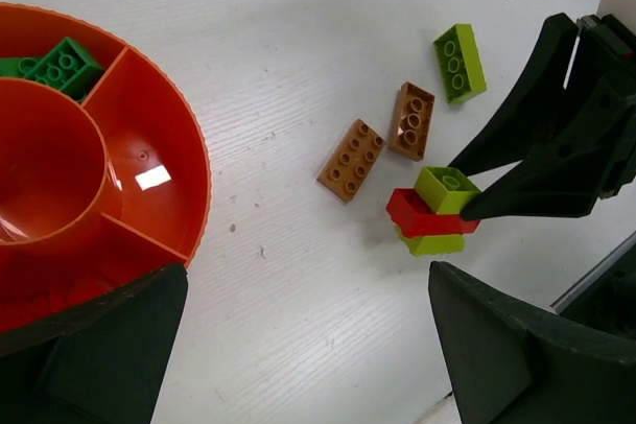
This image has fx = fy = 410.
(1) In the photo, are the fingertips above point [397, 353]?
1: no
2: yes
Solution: 2: yes
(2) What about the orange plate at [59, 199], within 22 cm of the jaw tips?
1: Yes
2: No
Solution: 1: Yes
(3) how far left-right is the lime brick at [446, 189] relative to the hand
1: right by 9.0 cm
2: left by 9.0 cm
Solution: 1: right by 9.0 cm
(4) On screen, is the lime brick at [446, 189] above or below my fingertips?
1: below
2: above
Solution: 2: above
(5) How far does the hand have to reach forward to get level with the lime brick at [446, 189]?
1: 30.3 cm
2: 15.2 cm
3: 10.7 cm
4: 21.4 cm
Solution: 3: 10.7 cm
